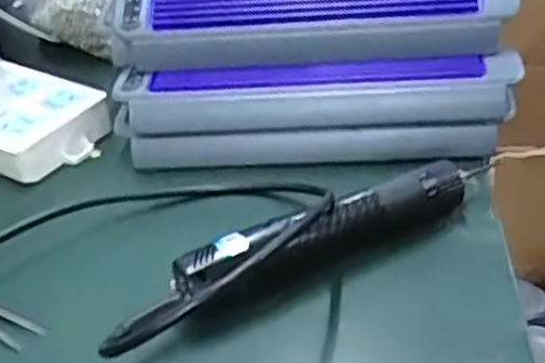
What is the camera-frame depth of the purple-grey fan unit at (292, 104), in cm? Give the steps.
Opposite edges: (116, 125), (515, 104)
True size across the line of sight ≈ 30.2 cm
Apparent size = √((515 - 116)² + (125 - 104)²) = 400 px
Focal length ≈ 760 px
Depth = focal length × true size / apparent size = 760 × 30.2 / 400 = 57.4 cm
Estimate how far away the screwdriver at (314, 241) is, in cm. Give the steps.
Opposite edges: (121, 326), (488, 169)
True size across the line of sight ≈ 24.6 cm
Apparent size = √((488 - 121)² + (326 - 169)²) = 399 px
Depth = focal length × true size / apparent size = 760 × 24.6 / 399 = 46.9 cm
